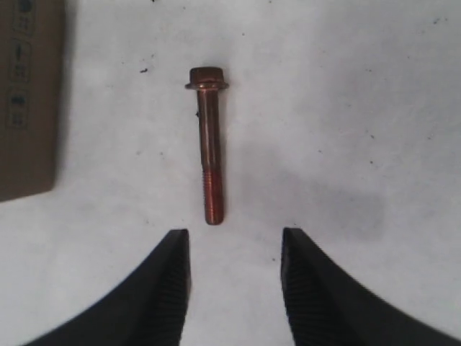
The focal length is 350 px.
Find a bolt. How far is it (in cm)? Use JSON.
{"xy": [209, 144], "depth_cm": 17.9}
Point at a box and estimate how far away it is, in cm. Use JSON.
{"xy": [29, 108], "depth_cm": 17.7}
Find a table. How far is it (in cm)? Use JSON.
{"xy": [360, 108], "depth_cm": 16.7}
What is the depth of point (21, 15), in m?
0.170
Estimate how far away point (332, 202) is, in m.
0.173
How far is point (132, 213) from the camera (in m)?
0.200
